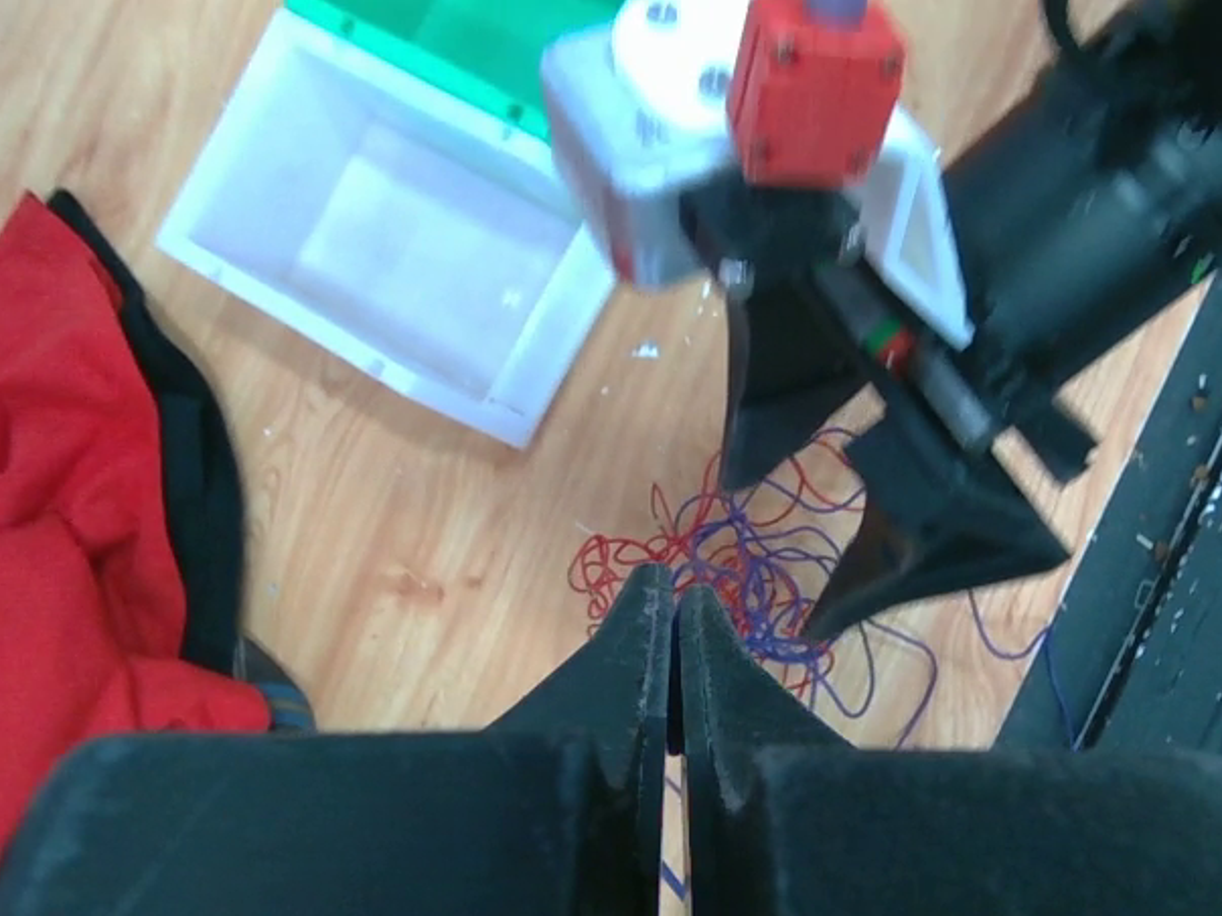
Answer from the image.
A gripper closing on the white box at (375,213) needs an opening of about 11.9 cm.
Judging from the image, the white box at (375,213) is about 18.8 cm long.
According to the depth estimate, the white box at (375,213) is 45.5 cm from the camera.
